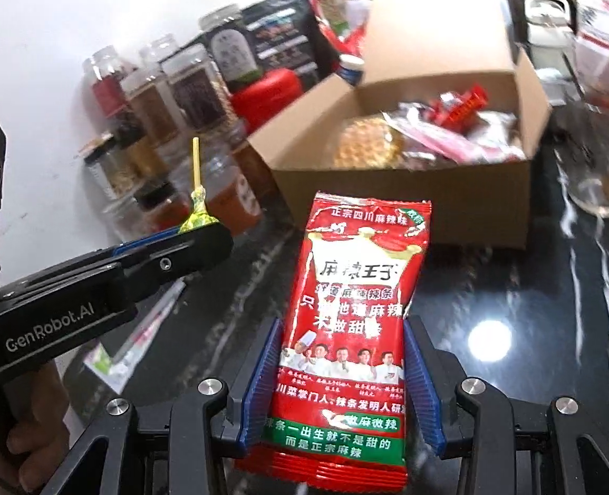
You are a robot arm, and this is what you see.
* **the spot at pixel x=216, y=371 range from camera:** 26.6 cm.
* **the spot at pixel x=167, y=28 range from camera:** 44.2 cm.
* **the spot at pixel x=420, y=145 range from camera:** 30.0 cm.
